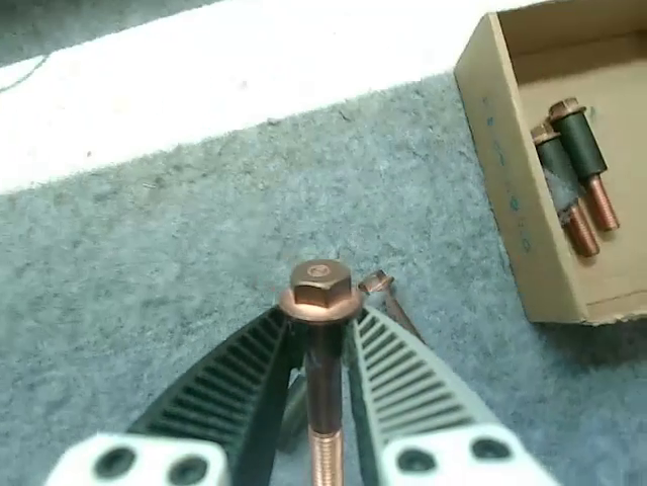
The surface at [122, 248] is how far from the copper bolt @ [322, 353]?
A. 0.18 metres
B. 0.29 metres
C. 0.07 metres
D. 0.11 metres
A.
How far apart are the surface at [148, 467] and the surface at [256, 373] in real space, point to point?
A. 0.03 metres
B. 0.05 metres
A.
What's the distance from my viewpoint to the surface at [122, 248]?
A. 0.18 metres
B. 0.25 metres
B.
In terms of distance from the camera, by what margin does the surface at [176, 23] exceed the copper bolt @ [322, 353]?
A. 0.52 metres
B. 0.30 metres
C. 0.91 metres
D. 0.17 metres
D.
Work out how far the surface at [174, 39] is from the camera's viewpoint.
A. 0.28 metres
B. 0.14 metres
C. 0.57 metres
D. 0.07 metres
A.
